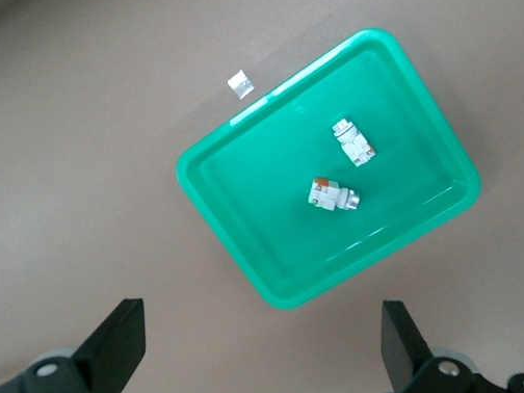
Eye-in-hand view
Compared with the jaws, is the green tray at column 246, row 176 on the left or the right?
(A) left
(B) right
(A)
What's the approach-axis offset to the green tray from the fingertips?
(A) 1.55 meters
(B) 3.07 meters
(C) 0.39 meters
(D) 0.78 meters
(C)
